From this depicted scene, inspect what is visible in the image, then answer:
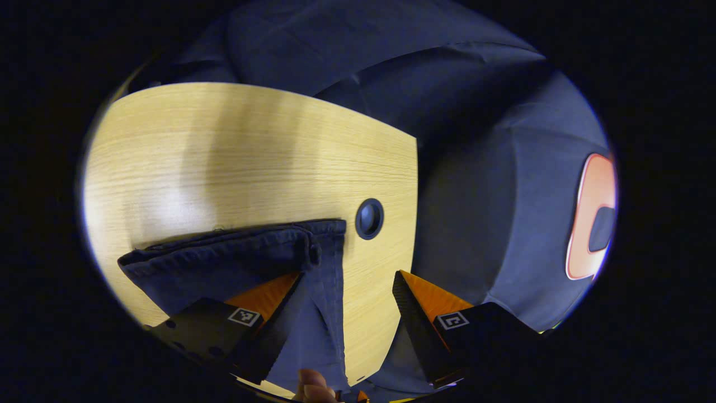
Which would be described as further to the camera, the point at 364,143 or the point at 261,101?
the point at 364,143

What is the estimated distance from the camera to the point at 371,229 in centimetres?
25.8

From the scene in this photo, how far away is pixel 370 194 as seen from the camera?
0.829ft

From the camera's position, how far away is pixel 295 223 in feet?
0.570

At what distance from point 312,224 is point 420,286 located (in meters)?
0.123

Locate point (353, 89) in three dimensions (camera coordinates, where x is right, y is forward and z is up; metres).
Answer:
(-0.014, 0.385, 0.349)

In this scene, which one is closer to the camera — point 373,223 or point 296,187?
point 296,187

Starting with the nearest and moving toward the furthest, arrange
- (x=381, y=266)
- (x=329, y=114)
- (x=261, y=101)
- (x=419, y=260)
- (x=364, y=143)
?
(x=261, y=101), (x=329, y=114), (x=364, y=143), (x=381, y=266), (x=419, y=260)

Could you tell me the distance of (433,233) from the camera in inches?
13.08

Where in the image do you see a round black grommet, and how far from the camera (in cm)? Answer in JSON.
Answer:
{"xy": [369, 219], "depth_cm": 25.4}

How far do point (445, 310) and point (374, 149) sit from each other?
24.0 cm

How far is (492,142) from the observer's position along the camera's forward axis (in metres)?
0.224

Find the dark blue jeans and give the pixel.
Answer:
(224, 262)

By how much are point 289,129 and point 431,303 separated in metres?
0.207

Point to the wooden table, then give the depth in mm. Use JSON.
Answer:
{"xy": [224, 157], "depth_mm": 116}

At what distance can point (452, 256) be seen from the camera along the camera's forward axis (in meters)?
0.303

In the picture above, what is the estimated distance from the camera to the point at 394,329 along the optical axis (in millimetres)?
425

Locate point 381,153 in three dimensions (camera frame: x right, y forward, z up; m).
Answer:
(0.036, 0.264, 0.091)

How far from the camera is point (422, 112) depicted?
0.994ft

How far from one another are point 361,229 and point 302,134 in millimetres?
156
